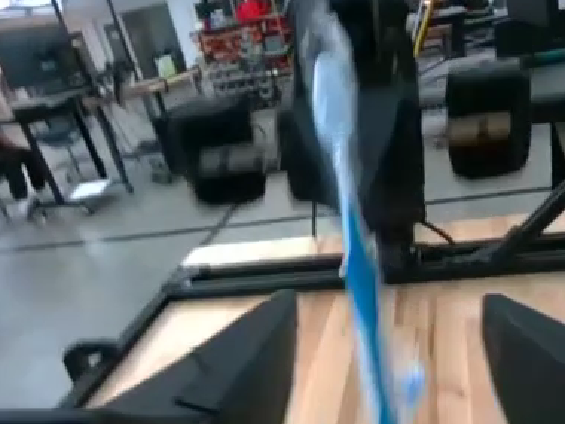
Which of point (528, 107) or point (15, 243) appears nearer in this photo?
point (528, 107)

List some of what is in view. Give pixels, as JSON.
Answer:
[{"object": "hanging brush", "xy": [357, 290]}]

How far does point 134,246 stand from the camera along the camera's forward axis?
11.809ft

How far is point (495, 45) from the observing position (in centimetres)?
111.1

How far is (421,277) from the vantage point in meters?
0.65

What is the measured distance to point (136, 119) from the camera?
4862 millimetres

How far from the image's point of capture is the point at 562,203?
0.55 meters

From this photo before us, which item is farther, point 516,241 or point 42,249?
point 42,249

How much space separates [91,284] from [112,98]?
2242 millimetres

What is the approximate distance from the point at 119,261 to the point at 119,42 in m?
2.29

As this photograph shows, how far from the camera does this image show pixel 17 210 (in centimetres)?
490.1

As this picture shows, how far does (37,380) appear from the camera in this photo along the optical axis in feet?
7.63

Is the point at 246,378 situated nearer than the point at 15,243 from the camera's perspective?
Yes

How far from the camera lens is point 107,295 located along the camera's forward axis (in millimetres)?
2976

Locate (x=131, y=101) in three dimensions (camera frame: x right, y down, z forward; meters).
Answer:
(-1.406, -1.037, 4.814)

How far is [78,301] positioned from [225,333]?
3184 millimetres

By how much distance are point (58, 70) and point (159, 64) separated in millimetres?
890

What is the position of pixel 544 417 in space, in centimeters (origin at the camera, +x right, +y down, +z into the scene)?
(4.3, 3.4, 7.3)
